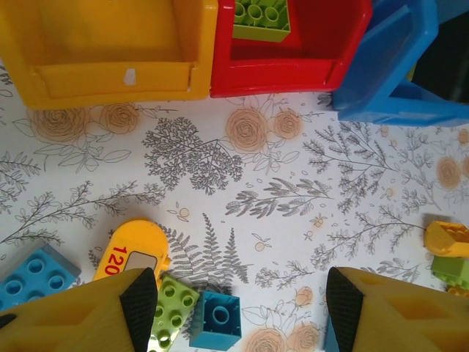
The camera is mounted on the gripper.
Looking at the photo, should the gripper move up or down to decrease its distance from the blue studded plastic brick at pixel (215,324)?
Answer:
down
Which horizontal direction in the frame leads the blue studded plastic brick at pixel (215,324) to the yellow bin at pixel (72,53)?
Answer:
left
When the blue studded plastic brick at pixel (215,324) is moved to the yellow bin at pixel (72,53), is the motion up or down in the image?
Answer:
up
